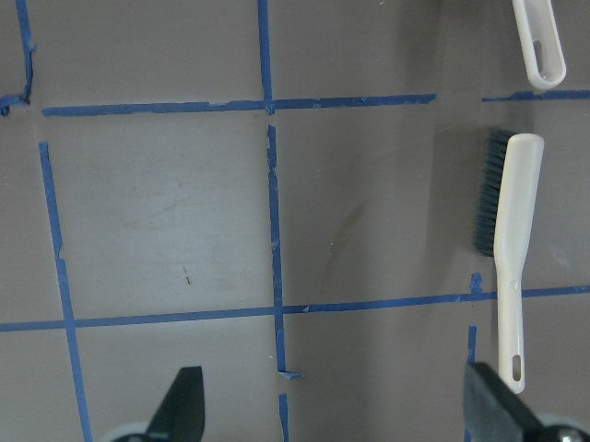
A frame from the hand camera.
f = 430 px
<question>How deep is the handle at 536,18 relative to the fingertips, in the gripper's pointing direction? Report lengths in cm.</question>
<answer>25.7</answer>
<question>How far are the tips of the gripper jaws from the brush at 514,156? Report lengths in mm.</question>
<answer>372</answer>
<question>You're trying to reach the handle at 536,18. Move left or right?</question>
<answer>right</answer>
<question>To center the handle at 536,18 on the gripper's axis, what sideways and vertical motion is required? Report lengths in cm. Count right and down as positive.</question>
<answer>[20.4, -21.7]</answer>
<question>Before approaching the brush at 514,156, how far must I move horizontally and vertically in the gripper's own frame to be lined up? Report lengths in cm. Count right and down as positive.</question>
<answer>[20.9, -9.4]</answer>
